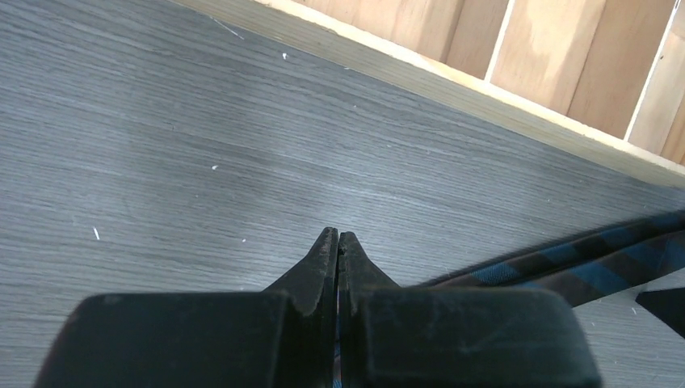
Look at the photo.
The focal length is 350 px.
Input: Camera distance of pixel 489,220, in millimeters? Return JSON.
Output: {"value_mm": 252}
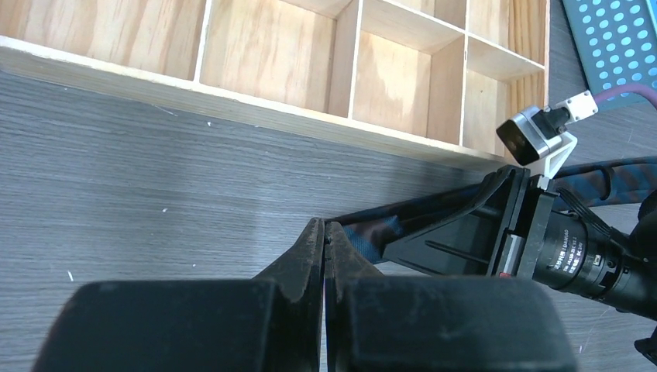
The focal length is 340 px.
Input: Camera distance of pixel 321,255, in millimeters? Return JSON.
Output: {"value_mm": 103}
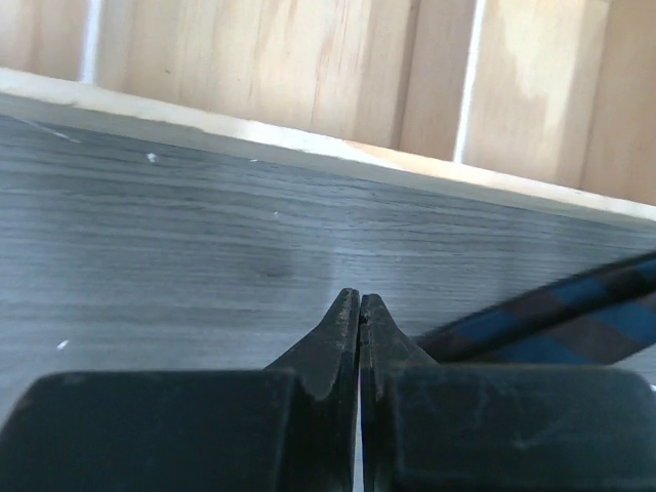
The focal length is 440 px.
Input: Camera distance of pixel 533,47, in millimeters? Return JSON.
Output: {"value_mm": 204}
